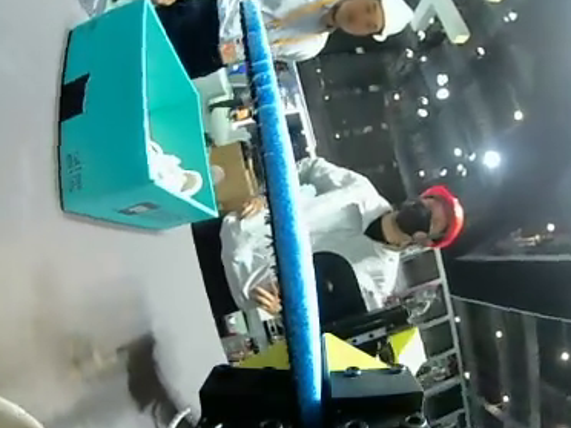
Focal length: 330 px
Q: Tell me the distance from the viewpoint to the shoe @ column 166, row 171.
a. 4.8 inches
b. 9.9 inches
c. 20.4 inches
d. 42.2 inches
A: c.
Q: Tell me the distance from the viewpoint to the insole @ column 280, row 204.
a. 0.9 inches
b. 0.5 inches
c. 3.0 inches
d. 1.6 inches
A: c.
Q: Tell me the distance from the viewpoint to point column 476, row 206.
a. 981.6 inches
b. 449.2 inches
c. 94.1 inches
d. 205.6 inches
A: d.
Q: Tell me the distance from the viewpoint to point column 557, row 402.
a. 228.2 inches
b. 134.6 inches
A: b.
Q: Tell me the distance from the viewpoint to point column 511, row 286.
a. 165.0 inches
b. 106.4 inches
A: a.
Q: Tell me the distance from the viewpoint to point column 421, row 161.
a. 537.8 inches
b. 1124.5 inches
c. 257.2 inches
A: c.
